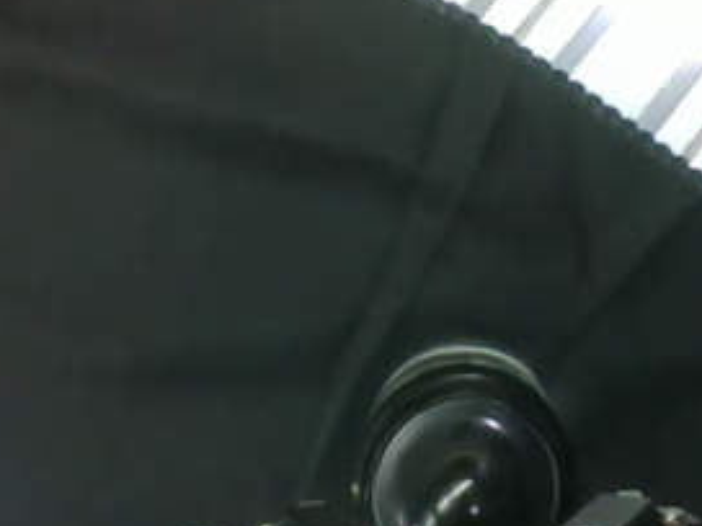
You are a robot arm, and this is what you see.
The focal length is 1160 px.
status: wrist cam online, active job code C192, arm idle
The spot at (465, 455) and the surface at (223, 161): distance? I need it in cm. Answer in JSON.

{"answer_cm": 16.9}

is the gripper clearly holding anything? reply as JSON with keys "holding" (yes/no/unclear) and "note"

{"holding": "unclear", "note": "a shiny dark rounded object is at the bottom edge, but no grip on it can be made out"}

The surface at (308, 194) is how far from the camera? I need it in cm. Answer in JSON.

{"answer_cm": 43.5}

How far off is the surface at (230, 143) from whoever took this picture? I need it in cm. Answer in JSON.

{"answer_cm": 43.6}

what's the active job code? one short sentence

The active job code is C192.

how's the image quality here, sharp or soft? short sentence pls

The image is soft and blurry, and most of it is dark.

Which has the lower depth value, the spot at (465, 455) or the surface at (47, 305)? Answer in JSON.

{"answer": "spot at (465, 455)"}

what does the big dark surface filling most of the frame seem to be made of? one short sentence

It looks like dark fabric with creases in it.

